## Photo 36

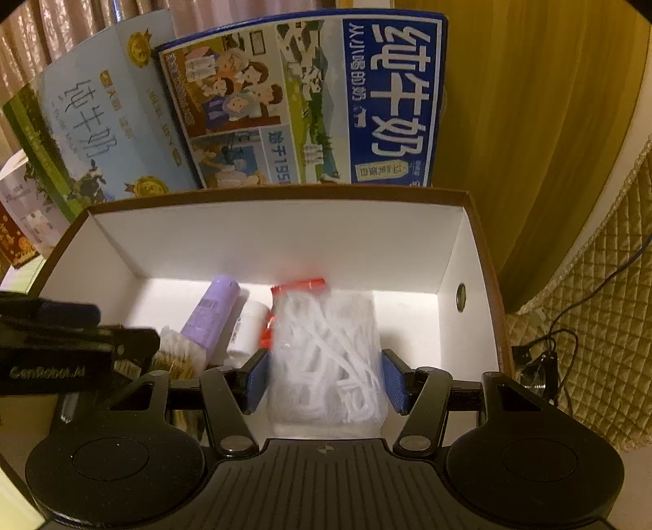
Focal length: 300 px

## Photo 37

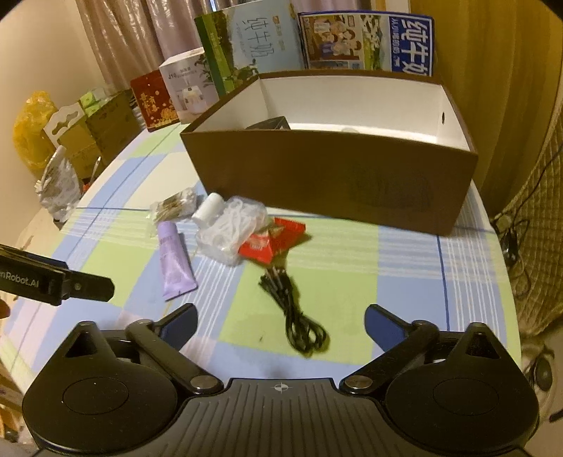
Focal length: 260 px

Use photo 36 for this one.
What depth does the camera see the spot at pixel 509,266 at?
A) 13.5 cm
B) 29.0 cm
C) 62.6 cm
C

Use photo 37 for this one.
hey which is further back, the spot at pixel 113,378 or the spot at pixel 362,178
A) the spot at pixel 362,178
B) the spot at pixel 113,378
A

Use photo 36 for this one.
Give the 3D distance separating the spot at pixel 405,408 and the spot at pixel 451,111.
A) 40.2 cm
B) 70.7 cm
A

